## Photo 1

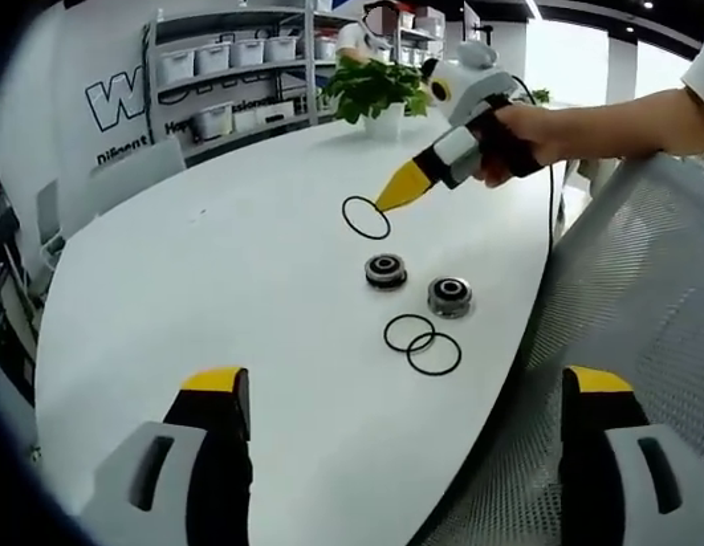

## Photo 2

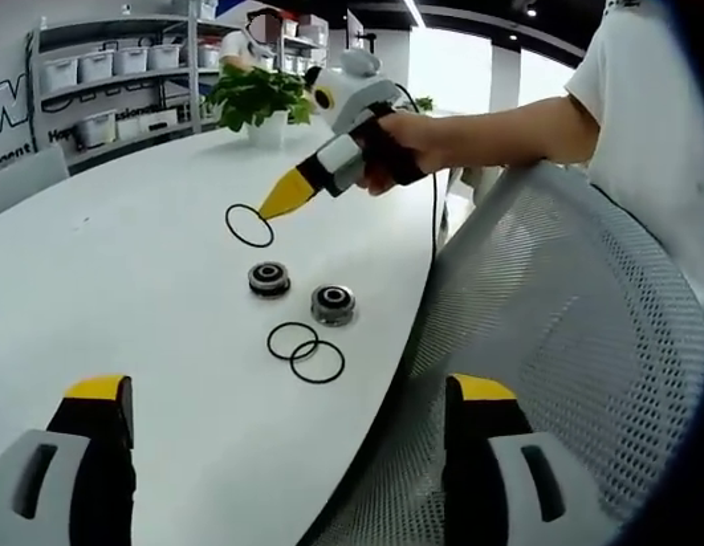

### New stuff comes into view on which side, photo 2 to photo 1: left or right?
left

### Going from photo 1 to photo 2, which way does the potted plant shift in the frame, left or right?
left

